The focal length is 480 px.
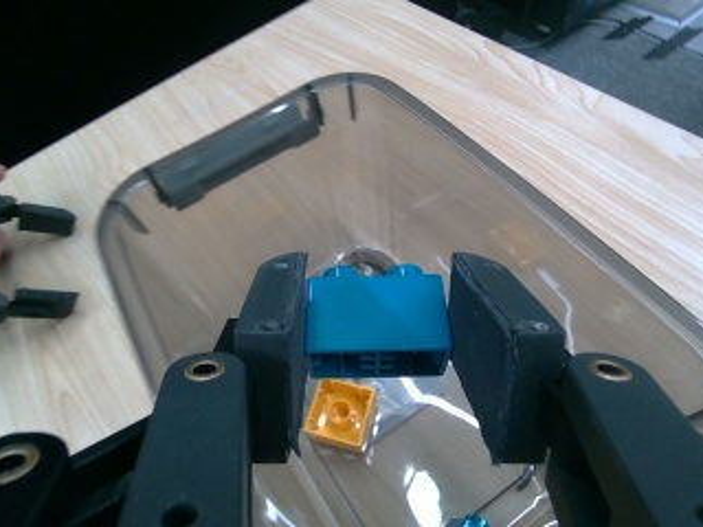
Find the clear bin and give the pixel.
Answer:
(578, 273)

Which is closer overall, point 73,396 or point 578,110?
point 73,396

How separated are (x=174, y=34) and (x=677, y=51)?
4.490ft

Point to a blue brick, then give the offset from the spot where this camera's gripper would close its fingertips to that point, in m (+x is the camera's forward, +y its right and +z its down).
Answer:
[378, 317], offset (-0.013, 0.000, 0.005)

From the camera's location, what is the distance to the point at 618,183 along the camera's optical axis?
35.2 centimetres

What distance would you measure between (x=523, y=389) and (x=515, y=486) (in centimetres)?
21.0

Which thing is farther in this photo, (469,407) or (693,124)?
(693,124)

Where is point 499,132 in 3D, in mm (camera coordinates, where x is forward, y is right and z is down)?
(395, 121, -107)

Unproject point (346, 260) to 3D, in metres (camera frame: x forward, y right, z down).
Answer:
(0.341, -0.004, -0.002)

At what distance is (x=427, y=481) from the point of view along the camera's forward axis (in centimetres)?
25.7

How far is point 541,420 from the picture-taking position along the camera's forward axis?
0.075m

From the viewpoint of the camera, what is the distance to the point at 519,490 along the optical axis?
9.80 inches

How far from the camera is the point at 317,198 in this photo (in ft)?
0.989

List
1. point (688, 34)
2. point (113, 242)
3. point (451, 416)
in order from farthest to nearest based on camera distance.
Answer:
point (688, 34), point (451, 416), point (113, 242)

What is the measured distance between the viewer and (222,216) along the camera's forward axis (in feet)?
0.880

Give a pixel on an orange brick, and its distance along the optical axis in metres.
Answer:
(341, 416), 0.266 metres

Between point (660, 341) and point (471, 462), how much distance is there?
0.128 m

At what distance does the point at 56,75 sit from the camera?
68.6 centimetres

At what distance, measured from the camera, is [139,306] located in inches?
7.32

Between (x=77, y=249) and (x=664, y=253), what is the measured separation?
43.2 cm
